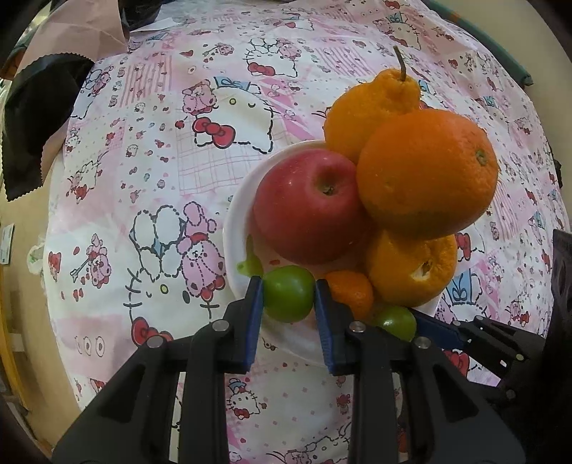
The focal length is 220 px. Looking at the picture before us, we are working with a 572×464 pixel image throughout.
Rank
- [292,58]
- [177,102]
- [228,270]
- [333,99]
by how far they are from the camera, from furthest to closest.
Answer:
[292,58]
[333,99]
[177,102]
[228,270]

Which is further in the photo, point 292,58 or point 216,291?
point 292,58

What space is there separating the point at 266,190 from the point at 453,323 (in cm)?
16.5

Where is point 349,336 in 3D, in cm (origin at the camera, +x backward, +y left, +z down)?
(-7.4, -2.4, 4.1)

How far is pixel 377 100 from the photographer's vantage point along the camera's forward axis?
120 mm

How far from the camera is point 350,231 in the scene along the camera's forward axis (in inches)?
5.21

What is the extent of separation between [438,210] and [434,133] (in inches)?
1.27

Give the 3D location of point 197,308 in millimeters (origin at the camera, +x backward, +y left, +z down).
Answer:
(-149, 68, 61)

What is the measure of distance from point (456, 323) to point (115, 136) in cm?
38.3

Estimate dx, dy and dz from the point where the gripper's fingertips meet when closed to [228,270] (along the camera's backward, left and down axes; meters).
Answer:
(-0.013, 0.040, -0.006)

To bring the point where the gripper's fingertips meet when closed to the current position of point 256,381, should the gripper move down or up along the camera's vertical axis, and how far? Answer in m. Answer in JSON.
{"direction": "down", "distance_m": 0.082}

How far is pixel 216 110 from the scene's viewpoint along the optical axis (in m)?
0.22

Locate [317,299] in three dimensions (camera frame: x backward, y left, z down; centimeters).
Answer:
(-10.7, -1.5, 3.6)

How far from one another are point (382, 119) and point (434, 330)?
0.499 ft

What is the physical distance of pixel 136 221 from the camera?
0.16 metres

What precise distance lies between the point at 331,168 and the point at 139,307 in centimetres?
18.0

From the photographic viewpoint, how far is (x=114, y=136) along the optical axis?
0.613 feet

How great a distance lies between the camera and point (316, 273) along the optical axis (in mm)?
159

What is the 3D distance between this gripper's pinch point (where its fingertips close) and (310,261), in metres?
0.03

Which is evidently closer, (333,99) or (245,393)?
(245,393)

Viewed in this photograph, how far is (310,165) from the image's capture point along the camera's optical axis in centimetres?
13.0

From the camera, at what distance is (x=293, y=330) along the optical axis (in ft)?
0.47

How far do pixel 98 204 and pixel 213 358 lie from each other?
20.6cm

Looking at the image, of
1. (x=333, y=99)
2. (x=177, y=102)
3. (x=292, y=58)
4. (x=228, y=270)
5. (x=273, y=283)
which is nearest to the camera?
(x=273, y=283)

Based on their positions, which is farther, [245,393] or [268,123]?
[268,123]

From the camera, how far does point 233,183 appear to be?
0.19m

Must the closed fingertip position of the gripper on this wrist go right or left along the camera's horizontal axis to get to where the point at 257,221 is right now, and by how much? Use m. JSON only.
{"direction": "left", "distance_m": 0.021}
